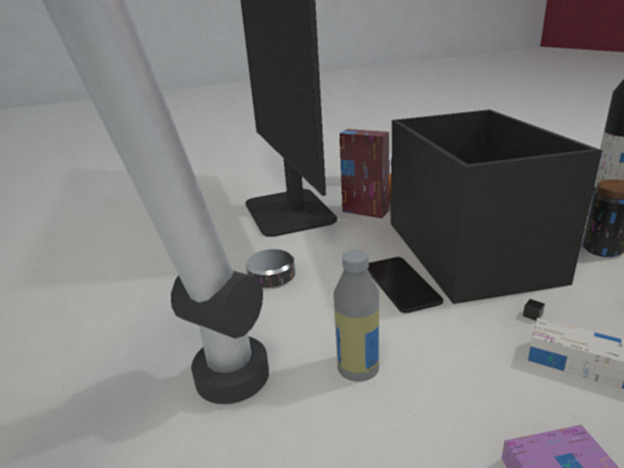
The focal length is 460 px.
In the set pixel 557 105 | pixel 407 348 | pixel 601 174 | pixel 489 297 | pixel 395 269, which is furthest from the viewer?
pixel 557 105

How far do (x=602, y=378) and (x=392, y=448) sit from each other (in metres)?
0.271

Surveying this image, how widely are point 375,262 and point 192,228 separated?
0.436m

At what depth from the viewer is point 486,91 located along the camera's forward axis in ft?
7.258

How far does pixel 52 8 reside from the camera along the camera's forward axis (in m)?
0.320

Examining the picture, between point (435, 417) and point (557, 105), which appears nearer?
point (435, 417)

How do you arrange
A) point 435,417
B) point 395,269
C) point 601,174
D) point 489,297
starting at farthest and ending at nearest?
point 601,174 > point 395,269 > point 489,297 > point 435,417

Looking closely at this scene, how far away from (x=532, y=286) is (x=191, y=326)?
531mm

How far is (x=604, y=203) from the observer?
754mm

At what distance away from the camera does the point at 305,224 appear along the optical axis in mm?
966

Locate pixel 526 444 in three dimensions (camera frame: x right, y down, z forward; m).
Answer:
(0.208, 0.204, 0.443)

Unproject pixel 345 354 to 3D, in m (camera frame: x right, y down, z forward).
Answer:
(0.041, 0.147, 0.556)

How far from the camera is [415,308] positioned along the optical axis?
0.684 meters

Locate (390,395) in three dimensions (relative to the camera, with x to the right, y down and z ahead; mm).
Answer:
(94, 193, 546)

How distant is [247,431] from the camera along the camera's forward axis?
20.18 inches

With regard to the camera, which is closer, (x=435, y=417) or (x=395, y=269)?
(x=435, y=417)

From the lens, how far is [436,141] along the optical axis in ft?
2.929

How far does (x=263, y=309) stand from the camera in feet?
2.360

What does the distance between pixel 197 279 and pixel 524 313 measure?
467 millimetres

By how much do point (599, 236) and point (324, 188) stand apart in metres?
0.477

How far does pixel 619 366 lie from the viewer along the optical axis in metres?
0.521

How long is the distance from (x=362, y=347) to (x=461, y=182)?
260 millimetres

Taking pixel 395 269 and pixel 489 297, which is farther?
pixel 395 269
